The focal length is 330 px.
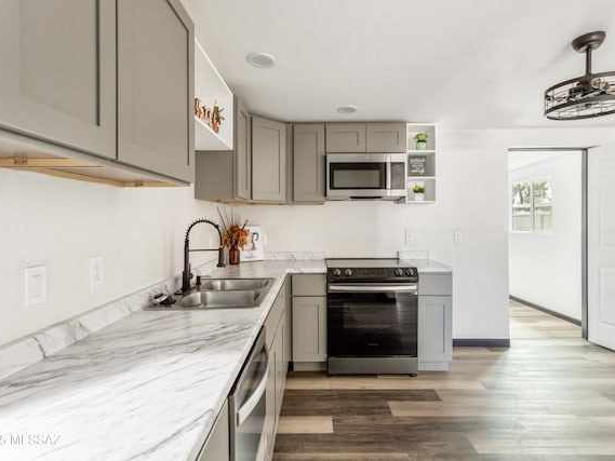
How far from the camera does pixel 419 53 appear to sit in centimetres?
182

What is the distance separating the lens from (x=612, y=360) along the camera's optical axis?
2.88 metres

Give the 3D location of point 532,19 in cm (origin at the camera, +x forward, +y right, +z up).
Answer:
(151, 104, 98)

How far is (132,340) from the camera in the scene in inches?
42.1

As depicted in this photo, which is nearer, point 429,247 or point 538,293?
point 429,247

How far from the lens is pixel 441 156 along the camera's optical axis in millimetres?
3247

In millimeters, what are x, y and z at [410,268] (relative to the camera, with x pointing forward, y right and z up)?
(2668, 835, -307)

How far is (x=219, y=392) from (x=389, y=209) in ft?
9.19

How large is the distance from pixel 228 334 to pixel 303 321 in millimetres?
1659

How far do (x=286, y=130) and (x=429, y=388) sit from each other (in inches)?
95.2

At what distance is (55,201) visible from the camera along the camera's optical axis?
1.05 metres

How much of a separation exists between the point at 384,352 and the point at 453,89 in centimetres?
205

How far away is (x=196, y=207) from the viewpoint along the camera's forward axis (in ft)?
7.65

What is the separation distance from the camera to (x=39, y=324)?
0.98 metres

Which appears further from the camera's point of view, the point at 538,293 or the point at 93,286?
the point at 538,293

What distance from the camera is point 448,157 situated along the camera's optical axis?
3.25 meters

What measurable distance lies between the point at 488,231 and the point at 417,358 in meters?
1.47

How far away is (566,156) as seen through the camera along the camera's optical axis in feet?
13.7

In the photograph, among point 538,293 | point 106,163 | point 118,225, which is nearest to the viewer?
point 106,163

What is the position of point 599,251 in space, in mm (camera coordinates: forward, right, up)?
(3142, 2820, -198)

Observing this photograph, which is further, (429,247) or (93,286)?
(429,247)

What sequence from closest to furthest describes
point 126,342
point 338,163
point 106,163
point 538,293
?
point 106,163 → point 126,342 → point 338,163 → point 538,293

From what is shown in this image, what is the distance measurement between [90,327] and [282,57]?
1.62 meters
